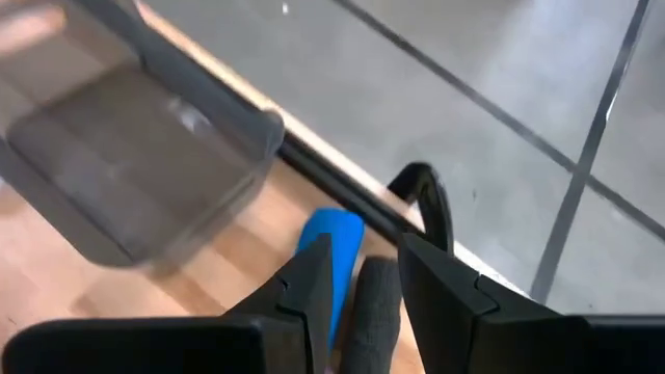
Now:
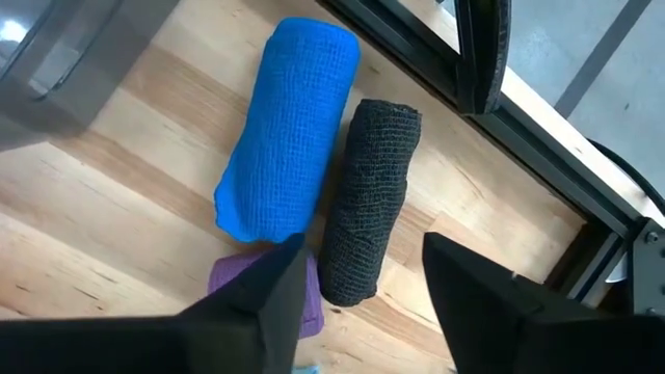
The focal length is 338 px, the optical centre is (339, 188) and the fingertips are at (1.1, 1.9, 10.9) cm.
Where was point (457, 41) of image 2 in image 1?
[422, 226]
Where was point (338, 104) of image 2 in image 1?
[351, 258]
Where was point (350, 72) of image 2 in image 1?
[358, 239]
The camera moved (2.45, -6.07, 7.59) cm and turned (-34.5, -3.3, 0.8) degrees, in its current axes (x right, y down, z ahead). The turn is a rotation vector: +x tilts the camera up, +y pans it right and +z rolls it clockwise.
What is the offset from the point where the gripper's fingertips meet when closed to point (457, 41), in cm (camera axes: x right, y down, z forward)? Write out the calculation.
Match in image 1: (422, 226)
Lens distortion: small
Corrected for the turn = (422, 226) rotated by (34.5, 3.3, -0.8) degrees = (455, 5)
Disparity in y = 5 - 41 = -36 px
Pixels from centre = 5 - 188 = -183 px
Depth = (focal length × move down - pixels from centre × move ahead) / disparity = (338 × (-6.07) - (-183) × 7.59) / (-36) = (-2051.66 - (-1388.97)) / (-36) = -662.69 / (-36) = 18.4 cm
Right of the camera ≈ 6.5 cm
Down from the camera ≈ -8.1 cm
From the fingertips = (right, down, depth) - fingertips = (6.5, -8.1, 18.4) - (1.1, 1.9, 10.9) = (5.4, -10.0, 7.5) cm
Between the fingers? no
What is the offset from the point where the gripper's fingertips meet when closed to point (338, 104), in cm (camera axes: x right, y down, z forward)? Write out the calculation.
Match in image 1: (351, 258)
Lens distortion: small
Corrected for the turn = (351, 258) rotated by (34.5, 3.3, -0.8) degrees = (372, 45)
Disparity in y = 45 - 104 = -59 px
Pixels from centre = 45 - 188 = -143 px
Depth = (focal length × move down - pixels from centre × move ahead) / disparity = (338 × (-6.07) - (-143) × 7.59) / (-59) = (-2051.66 - (-1085.37)) / (-59) = -966.29 / (-59) = 16.4 cm
Right of the camera = (x - centre x) × depth / focal length = (338 - 339) × 16.4 / 338 = 0.0 cm
Down from the camera = (y - centre y) × depth / focal length = (104 - 188) × 16.4 / 338 = -4.1 cm
From the fingertips = (right, down, depth) - fingertips = (0.0, -4.1, 16.4) - (1.1, 1.9, 10.9) = (-1.1, -6.0, 5.5) cm
Between the fingers? no
